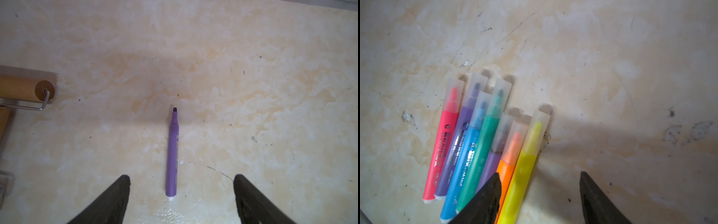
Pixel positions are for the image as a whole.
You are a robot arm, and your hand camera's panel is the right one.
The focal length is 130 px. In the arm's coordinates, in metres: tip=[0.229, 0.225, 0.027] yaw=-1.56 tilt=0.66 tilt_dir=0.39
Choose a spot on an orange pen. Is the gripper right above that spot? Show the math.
Orange pen: pixel (506, 171)
Going straight down, the gripper lands at: (547, 172)
Offset right in the picture: about -0.036 m
Offset up in the picture: about 0.001 m
Picture right, in the arm's axes = (cos(yaw), sin(yaw)) = (cos(-1.56), sin(-1.56)) = (0.011, -1.000)
Picture up, in the arm's axes = (-sin(yaw), cos(yaw)) = (1.000, 0.011)
Move = offset right * picture right + offset up * picture up = -0.036 * (0.011, -1.000) + 0.001 * (1.000, 0.011) = (0.001, 0.036) m
Target = tip + move = (0.229, 0.225) + (0.001, 0.036) = (0.230, 0.261) m
Length of the move = sqrt(0.001^2 + 0.036^2) = 0.036 m
Lined up (within 0.02 m)? 0.036 >= 0.02, so no
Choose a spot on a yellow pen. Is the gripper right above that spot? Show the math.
Yellow pen: pixel (524, 171)
Going straight down, the gripper lands at: (547, 172)
Offset right in the picture: about -0.018 m
Offset up in the picture: about 0.002 m
Picture right, in the arm's axes = (cos(yaw), sin(yaw)) = (cos(-1.56), sin(-1.56)) = (0.011, -1.000)
Picture up, in the arm's axes = (-sin(yaw), cos(yaw)) = (1.000, 0.011)
Move = offset right * picture right + offset up * picture up = -0.018 * (0.011, -1.000) + 0.002 * (1.000, 0.011) = (0.002, 0.018) m
Target = tip + move = (0.229, 0.225) + (0.002, 0.018) = (0.231, 0.243) m
Length of the move = sqrt(0.002^2 + 0.018^2) = 0.018 m
Lined up (within 0.02 m)? 0.018 < 0.02, so yes
